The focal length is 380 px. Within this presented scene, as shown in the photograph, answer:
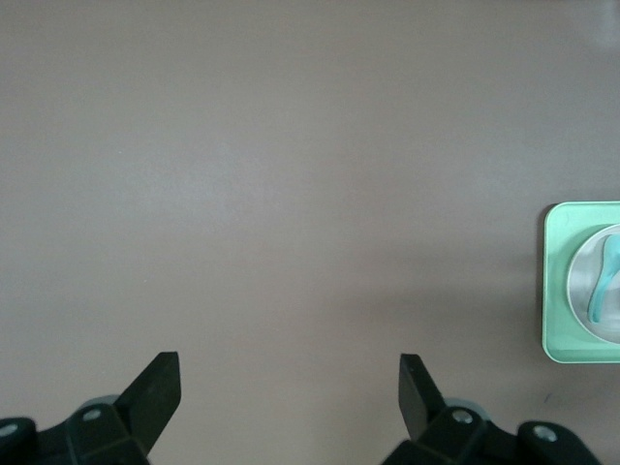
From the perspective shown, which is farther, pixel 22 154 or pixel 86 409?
pixel 22 154

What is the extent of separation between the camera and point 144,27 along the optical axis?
0.601 meters

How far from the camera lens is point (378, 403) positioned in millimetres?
626

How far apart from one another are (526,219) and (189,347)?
0.596m

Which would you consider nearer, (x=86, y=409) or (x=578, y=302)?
(x=86, y=409)

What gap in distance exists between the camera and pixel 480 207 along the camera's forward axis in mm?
610

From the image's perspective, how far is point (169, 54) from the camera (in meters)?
0.603

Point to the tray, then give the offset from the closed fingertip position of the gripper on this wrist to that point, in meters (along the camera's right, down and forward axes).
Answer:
(554, 292), offset (0.408, 0.029, 0.448)

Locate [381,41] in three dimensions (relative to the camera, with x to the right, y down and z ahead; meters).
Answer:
(0.110, -0.314, 0.600)

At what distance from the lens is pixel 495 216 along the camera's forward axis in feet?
2.004

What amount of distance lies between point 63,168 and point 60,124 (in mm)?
71

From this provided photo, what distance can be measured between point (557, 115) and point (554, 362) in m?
0.407

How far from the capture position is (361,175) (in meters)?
0.610

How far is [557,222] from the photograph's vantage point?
607 mm

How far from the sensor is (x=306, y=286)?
61.9cm

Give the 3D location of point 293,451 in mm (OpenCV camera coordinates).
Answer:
(-34, 365, 632)

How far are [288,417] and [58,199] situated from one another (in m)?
0.527

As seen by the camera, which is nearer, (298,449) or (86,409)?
(86,409)
